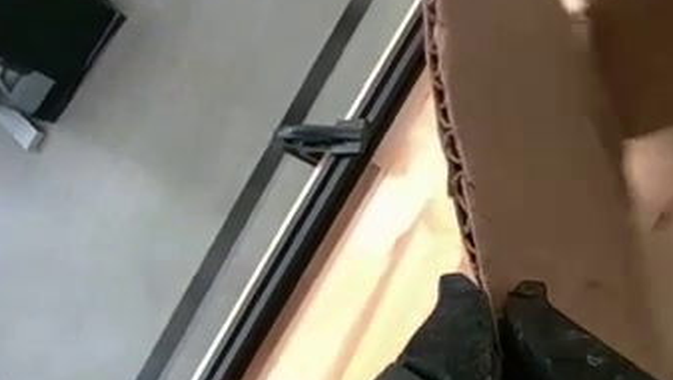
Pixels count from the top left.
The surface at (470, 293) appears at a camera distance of 0.1 metres.
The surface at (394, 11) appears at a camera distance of 1.6 metres.
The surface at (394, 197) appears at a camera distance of 0.5 metres.
